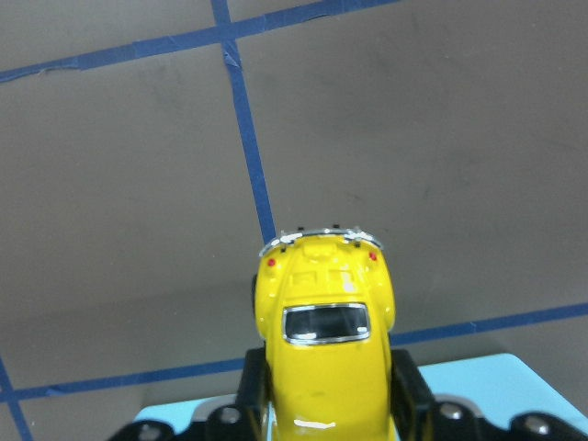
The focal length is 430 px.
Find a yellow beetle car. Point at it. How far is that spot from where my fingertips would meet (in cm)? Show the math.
Where the fingertips would meet: pixel (327, 374), depth ≈ 16.0 cm
Yellow beetle car: pixel (325, 312), depth ≈ 13.6 cm
Forward = object depth - fingertip depth = 13.6 - 16.0 = -2.4 cm
Right of the fingertips ≈ -0.2 cm
Down from the fingertips ≈ -2.8 cm
Straight-line distance = √(forward² + right² + down²) = √((-2.4)² + (-0.2)² + (-2.8)²) = 3.7 cm
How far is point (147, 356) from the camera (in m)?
0.336
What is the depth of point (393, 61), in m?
0.277
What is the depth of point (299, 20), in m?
0.274
